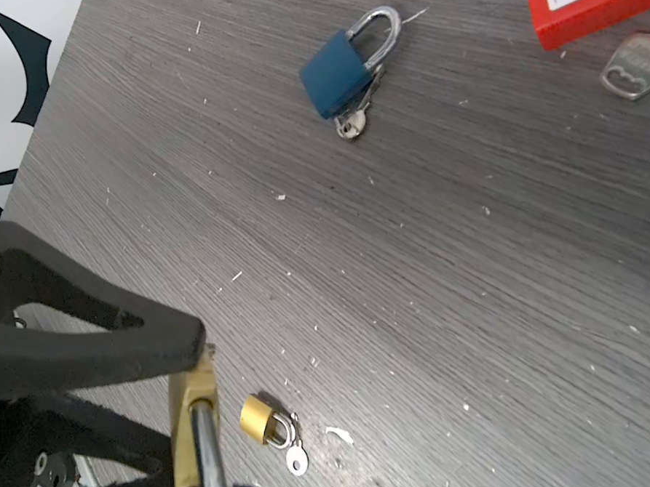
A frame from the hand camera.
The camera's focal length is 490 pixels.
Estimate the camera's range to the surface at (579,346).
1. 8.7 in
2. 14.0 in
1
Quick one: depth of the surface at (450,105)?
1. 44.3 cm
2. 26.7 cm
2
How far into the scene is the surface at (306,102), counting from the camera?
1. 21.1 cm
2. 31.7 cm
2
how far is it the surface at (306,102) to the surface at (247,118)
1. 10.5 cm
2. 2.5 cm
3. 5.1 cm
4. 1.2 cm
3
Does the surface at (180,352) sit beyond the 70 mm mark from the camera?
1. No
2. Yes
2
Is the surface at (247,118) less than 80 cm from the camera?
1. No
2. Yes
2
